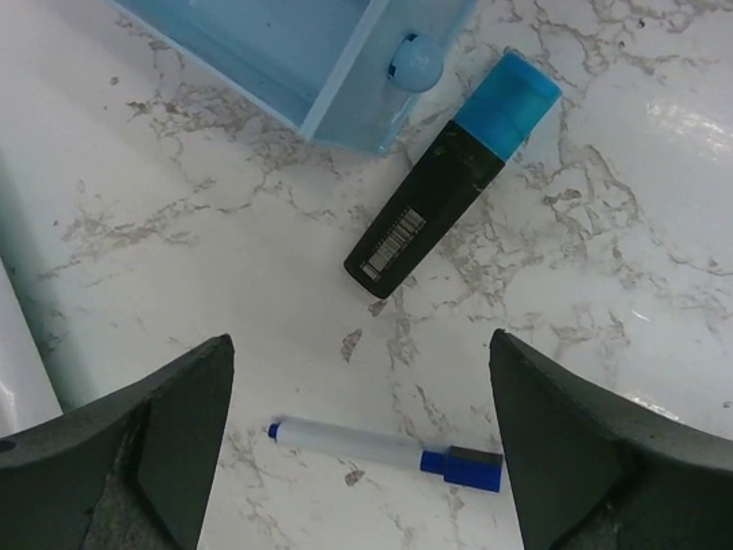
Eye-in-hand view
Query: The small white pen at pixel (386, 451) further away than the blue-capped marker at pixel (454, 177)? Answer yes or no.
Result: yes
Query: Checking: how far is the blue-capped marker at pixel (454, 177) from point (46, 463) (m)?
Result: 0.167 meters
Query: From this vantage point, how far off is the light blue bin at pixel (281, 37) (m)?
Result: 0.230 meters
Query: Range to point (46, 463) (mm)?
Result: 65 millimeters
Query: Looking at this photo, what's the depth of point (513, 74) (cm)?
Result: 19.4 centimeters
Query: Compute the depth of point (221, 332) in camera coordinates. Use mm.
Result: 253 millimeters
